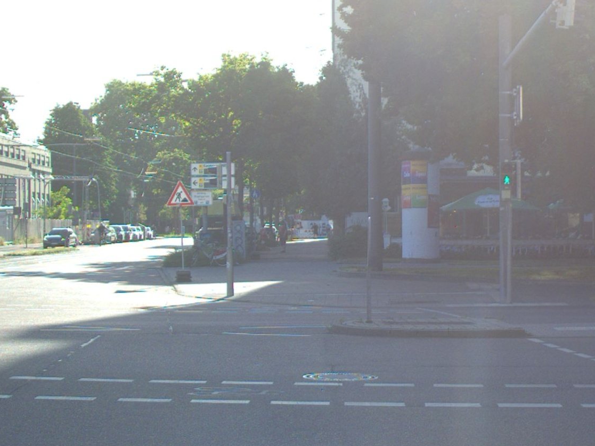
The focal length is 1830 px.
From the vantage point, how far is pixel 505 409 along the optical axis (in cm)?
1595

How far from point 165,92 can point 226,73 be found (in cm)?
304

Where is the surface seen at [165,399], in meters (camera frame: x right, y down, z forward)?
(-1.18, 1.58, 16.43)

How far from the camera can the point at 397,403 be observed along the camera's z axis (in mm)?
16340

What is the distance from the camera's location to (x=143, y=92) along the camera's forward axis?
3110 inches

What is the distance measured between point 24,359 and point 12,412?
17.7ft

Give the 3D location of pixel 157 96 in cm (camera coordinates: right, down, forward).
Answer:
(-604, -543, 7909)

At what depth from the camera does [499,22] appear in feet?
145

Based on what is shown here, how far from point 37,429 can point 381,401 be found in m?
3.73

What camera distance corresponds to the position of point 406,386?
17.9 metres

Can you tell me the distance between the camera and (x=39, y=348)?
2191 cm

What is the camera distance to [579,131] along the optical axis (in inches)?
1747

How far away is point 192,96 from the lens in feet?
250

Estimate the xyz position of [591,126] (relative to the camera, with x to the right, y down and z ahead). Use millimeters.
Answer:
(7532, -2469, 46685)

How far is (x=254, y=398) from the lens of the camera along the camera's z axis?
16682 millimetres

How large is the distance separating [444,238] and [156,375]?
47.9m

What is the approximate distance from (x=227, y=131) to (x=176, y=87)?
9.31ft
